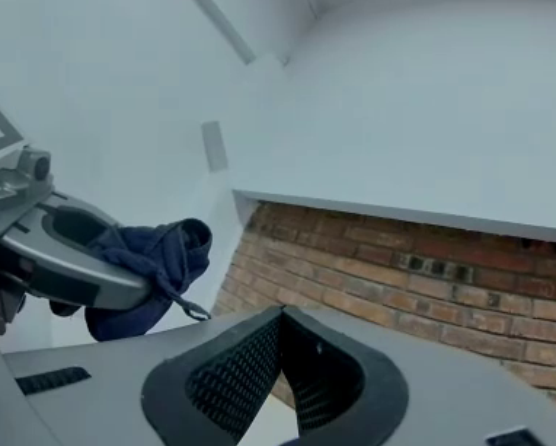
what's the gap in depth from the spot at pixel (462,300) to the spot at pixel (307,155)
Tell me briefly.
Roughly 10.0 inches.
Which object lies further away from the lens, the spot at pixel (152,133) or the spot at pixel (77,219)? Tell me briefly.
Looks like the spot at pixel (152,133).
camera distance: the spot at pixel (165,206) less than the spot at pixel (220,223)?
yes
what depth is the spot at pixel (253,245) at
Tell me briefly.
It's roughly 35.3 inches from the lens.
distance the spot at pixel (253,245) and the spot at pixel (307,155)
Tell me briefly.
The distance is about 16.4 inches.
